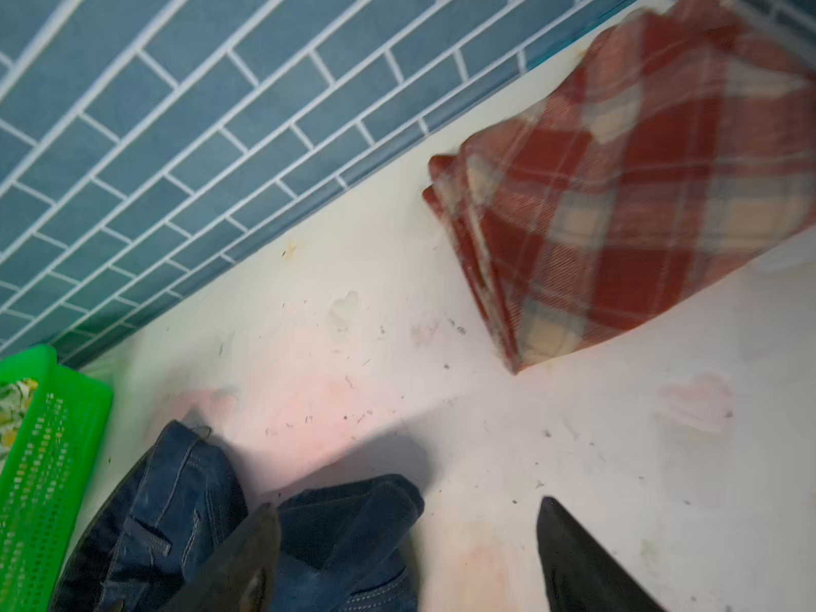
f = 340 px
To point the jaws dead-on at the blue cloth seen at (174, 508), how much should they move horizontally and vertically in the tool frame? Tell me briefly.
You'd move 8.9 inches left and 8.9 inches down.
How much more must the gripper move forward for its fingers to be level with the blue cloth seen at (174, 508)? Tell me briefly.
6.7 inches more.
